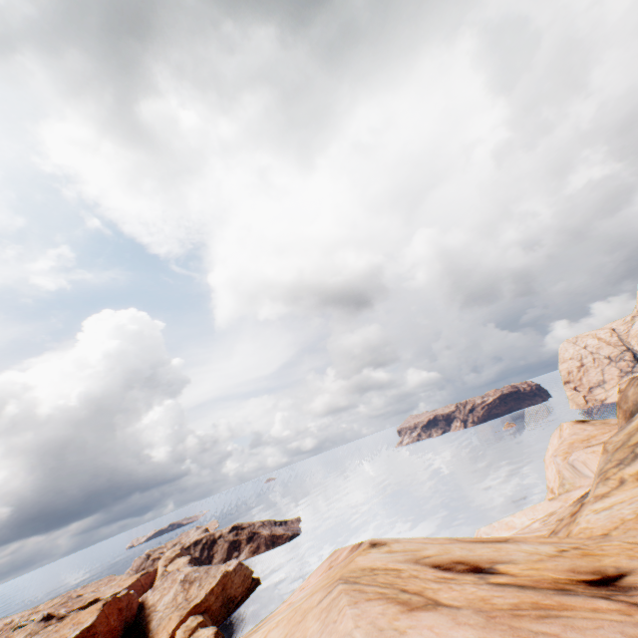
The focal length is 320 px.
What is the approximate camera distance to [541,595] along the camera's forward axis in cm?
362

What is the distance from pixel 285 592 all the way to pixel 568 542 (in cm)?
7893

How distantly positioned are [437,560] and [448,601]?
201 centimetres

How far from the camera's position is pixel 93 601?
7531cm

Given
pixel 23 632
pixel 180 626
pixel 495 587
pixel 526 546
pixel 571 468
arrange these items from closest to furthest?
1. pixel 495 587
2. pixel 526 546
3. pixel 571 468
4. pixel 180 626
5. pixel 23 632

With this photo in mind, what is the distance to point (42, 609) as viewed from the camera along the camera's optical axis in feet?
262

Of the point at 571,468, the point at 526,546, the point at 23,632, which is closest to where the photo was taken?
the point at 526,546

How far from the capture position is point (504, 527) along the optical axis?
59.8 ft

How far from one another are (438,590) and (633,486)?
8243 mm

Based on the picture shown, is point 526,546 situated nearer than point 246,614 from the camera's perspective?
Yes

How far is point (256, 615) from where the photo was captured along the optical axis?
59969mm

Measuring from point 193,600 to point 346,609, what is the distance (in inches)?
3301

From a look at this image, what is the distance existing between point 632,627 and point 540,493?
84492 mm

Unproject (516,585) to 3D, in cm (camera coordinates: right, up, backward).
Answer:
(246, -332, -397)

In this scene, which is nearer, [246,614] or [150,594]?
[246,614]

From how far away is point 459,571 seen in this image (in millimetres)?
4629

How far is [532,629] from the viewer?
112 inches

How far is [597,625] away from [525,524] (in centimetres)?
1890

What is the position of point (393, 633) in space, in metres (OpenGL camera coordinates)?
(0.67, -2.84, -2.88)

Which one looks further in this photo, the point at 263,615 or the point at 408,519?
the point at 408,519

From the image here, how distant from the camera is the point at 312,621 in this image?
12.7ft

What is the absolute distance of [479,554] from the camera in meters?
5.54

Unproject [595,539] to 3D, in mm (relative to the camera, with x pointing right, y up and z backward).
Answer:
(5315, -4242, -6129)
